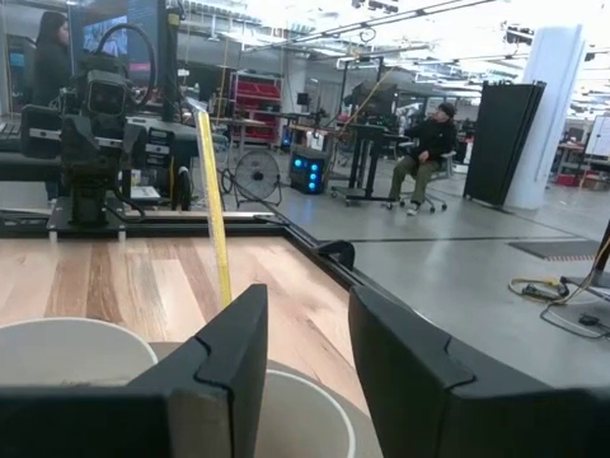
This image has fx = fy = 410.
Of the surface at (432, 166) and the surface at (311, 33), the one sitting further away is the surface at (311, 33).
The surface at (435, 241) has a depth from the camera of 415 cm.
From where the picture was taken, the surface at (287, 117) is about 508 cm away.
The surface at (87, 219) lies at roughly 67 cm from the camera.
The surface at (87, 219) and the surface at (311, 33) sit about 556 cm from each other.
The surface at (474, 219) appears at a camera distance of 492 cm.
